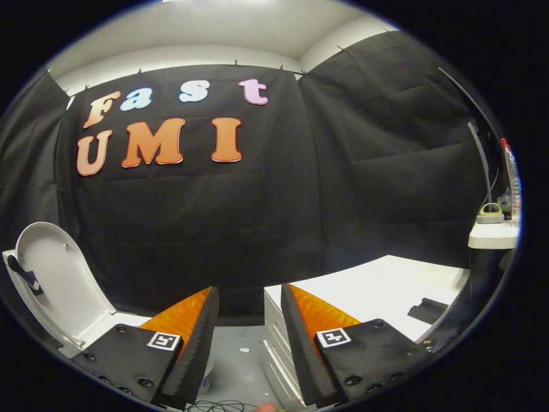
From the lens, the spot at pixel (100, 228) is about 77 centimetres away.
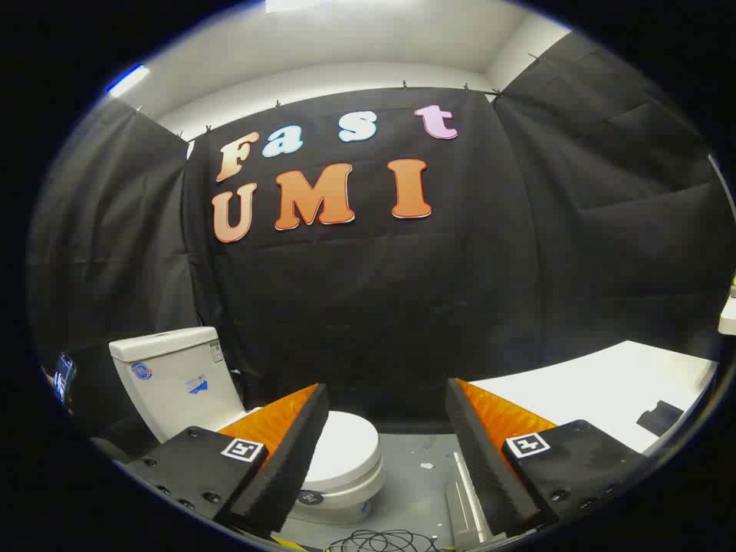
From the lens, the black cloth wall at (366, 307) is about 107 centimetres away.
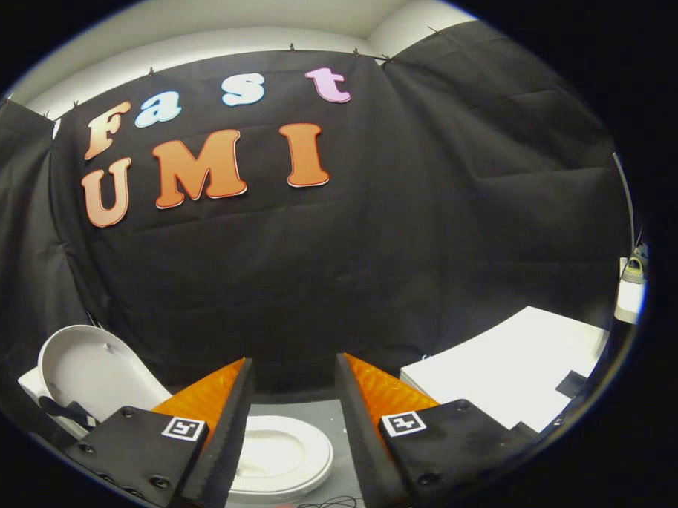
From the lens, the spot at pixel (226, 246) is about 87 centimetres away.
